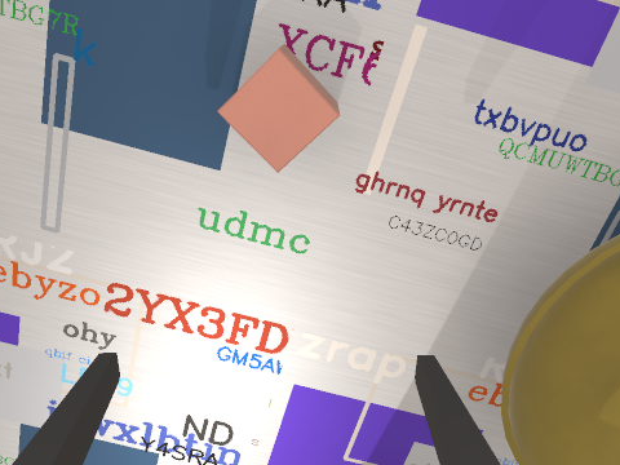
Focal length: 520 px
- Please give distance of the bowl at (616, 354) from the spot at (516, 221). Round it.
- About 0.09 meters, straight-line.
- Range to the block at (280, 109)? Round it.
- Estimated at 0.18 meters.
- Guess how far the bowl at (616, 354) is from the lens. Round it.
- Around 0.25 meters.
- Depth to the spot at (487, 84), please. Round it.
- About 0.21 meters from the camera.
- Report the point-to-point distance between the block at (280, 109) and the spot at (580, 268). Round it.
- Roughly 0.12 meters.
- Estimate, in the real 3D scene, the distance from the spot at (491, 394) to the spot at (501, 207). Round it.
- The distance is about 0.10 meters.
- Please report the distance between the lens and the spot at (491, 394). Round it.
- Estimated at 0.27 meters.
